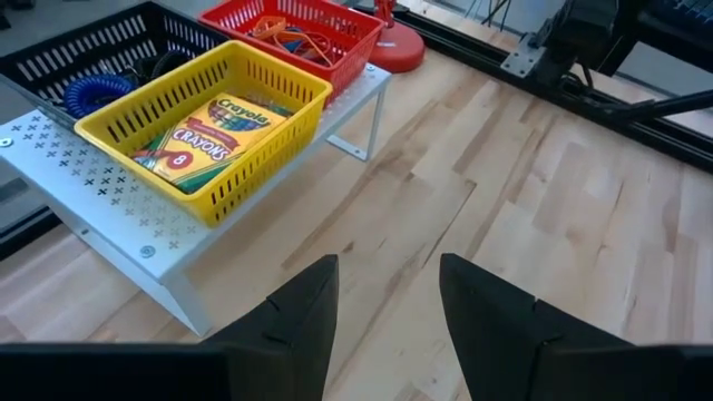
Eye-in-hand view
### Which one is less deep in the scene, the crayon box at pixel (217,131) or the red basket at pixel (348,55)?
the crayon box

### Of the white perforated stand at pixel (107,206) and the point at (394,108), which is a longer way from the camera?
the point at (394,108)

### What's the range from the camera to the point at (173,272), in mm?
251 mm

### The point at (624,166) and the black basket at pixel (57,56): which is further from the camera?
the point at (624,166)

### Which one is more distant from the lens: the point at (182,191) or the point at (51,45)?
the point at (51,45)

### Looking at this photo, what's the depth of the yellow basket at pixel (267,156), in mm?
270 mm

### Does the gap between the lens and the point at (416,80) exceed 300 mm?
yes

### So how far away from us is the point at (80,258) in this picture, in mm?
384 mm

